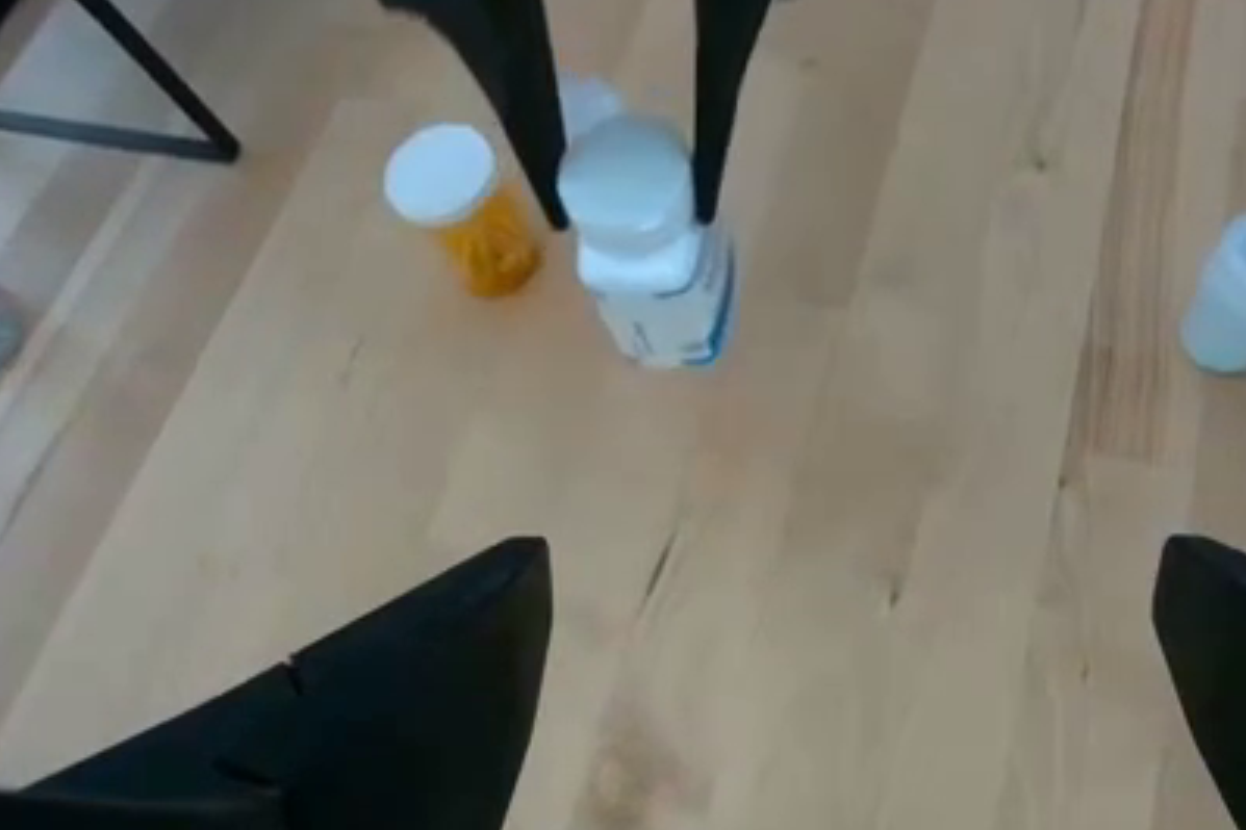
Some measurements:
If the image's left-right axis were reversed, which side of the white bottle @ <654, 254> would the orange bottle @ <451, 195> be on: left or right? Right
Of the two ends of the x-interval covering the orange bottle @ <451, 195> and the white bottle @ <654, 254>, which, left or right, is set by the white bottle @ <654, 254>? Right
